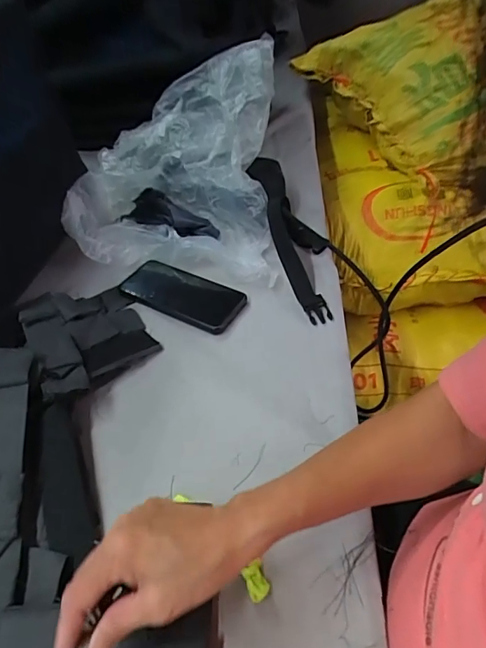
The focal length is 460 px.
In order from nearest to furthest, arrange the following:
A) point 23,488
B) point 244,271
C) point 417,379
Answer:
1. point 23,488
2. point 244,271
3. point 417,379

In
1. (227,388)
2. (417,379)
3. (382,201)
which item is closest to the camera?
(227,388)

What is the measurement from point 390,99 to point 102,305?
27.52 inches

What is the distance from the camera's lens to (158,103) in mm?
706

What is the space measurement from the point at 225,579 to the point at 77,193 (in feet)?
1.720

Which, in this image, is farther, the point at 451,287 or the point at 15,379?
the point at 451,287

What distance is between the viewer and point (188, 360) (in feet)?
1.778

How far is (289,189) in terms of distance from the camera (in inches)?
29.67

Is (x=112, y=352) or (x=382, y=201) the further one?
(x=382, y=201)

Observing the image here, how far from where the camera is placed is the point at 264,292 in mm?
611

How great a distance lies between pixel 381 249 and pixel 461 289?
0.191 metres

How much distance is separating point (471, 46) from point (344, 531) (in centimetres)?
84.6

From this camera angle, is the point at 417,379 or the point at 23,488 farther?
the point at 417,379

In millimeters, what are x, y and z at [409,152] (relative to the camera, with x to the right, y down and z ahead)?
(321, -332, 889)

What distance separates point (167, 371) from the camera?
1.738ft

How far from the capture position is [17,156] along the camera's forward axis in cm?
58.2

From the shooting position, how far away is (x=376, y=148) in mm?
1004

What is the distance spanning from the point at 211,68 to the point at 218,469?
54.1cm

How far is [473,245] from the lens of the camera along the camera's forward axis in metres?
0.882

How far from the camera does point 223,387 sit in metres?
0.516

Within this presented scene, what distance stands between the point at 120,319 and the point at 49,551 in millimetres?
274

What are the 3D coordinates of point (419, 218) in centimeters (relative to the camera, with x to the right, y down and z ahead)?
(34.1, -20.3, 88.9)

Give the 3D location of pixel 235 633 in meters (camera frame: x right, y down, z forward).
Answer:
(-0.006, 0.235, 0.350)
